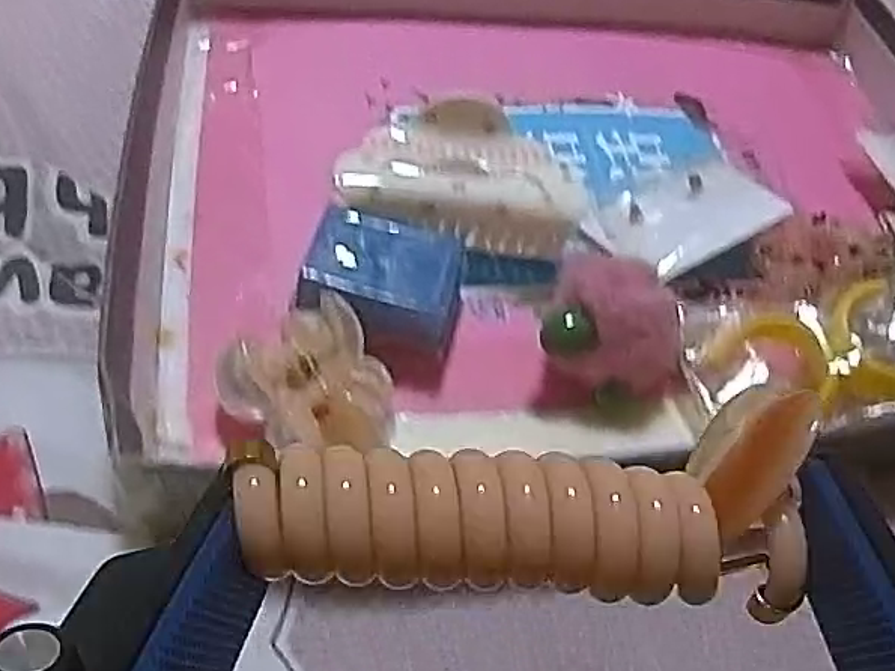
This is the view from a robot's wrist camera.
To tow the pink fuzzy ball toward the nearer side edge of the picture, do you pull it right? Yes.
If a pan meant to centre the pink fuzzy ball went the wrong way, which edge of the view would the pink fuzzy ball drift toward, left or right? Right.
